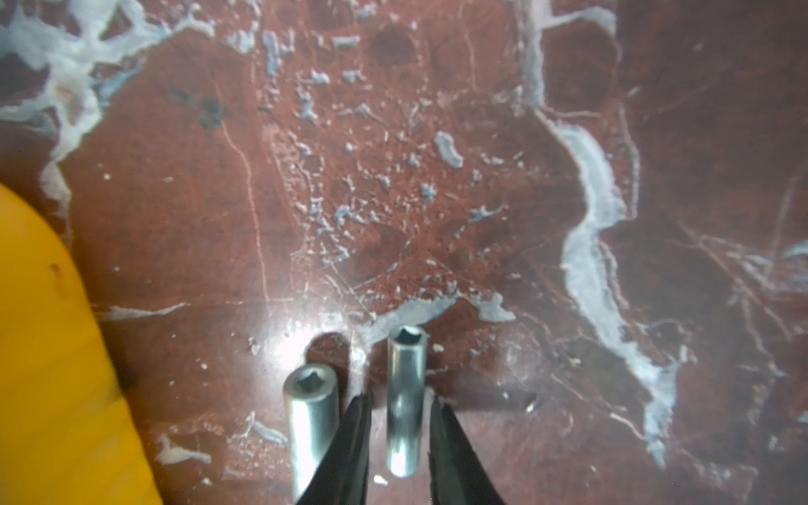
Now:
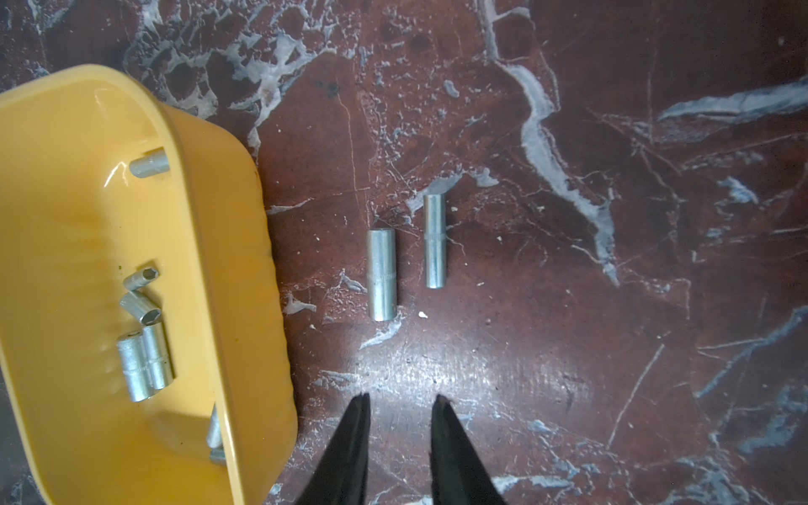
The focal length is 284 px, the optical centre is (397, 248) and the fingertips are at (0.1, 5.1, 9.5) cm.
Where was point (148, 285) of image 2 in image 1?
out of view
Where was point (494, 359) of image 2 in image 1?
out of view
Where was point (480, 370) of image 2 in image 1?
out of view
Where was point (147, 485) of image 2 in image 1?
out of view
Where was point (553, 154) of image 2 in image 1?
[609, 287]
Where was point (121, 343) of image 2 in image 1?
out of view
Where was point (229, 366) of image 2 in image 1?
out of view
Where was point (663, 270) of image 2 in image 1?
[728, 455]
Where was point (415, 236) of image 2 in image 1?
[372, 379]
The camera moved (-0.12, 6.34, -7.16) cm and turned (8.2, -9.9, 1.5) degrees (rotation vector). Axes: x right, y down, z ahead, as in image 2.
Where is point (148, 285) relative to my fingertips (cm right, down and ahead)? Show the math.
Same point in image 1: out of view, so can't triangulate
Depth by eye: about 21.7 cm
Right of the camera = (x - centre x) * depth / focal length = (148 - 397) * 21.7 / 284 = -19.0 cm
Down from the camera = (y - centre y) * depth / focal length = (285 - 248) * 21.7 / 284 = 2.8 cm
Offset = (right, down, depth) - fingertips = (-19.0, 2.8, 21.7) - (0.1, 5.1, 9.5) = (-19.1, -2.3, 12.2) cm
Between the fingers? no
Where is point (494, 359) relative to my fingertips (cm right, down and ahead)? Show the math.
Same point in image 1: out of view, so can't triangulate
Depth by eye: about 16.3 cm
Right of the camera: about 5.6 cm
Down from the camera: about 5.9 cm
Offset = (right, down, depth) - fingertips = (5.6, 5.9, 16.3) - (0.1, 5.1, 9.5) = (5.5, 0.8, 6.8) cm
Between the fingers? no
